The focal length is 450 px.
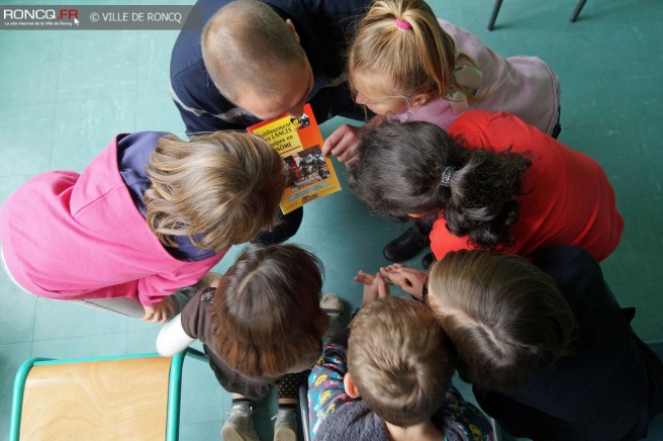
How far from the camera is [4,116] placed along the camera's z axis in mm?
2289

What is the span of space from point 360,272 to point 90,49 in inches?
74.6

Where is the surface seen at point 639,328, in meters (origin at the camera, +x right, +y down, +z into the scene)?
(1.24, 0.43, 1.82)

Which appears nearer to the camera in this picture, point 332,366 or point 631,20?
point 332,366

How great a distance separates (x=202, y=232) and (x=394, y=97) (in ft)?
2.08

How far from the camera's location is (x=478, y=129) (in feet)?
3.94

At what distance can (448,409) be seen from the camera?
47.5 inches

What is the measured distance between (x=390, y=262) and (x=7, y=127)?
2018 mm

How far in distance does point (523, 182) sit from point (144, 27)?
7.25 ft

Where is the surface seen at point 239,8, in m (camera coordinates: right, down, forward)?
(-0.23, -0.53, 1.13)

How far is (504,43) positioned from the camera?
2.27 meters

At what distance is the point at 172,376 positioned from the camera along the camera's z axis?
4.30 ft

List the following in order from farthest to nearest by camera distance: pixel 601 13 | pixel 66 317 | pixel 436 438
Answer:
pixel 601 13, pixel 66 317, pixel 436 438

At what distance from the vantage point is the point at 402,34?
3.81 feet

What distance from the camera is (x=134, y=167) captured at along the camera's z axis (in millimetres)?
1170

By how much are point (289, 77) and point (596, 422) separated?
1.18m

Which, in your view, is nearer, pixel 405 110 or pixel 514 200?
pixel 514 200

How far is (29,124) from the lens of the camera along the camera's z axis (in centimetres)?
226

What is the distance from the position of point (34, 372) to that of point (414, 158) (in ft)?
4.11

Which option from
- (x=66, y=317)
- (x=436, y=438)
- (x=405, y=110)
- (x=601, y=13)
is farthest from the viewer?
(x=601, y=13)

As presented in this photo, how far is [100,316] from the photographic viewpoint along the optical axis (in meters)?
1.94

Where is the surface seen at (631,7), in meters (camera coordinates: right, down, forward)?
(1.52, -1.08, 2.30)

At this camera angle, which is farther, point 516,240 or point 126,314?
point 126,314
